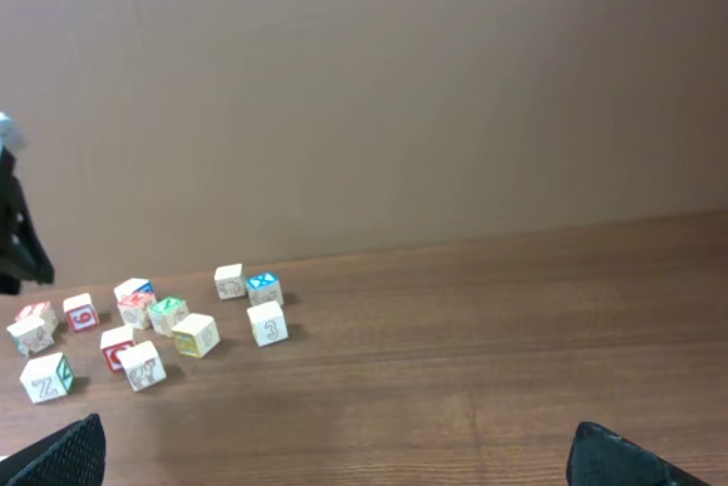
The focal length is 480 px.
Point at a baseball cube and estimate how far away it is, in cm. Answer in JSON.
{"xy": [48, 373], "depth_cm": 42.8}
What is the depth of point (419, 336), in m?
0.452
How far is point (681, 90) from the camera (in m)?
0.547
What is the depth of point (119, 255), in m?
0.659
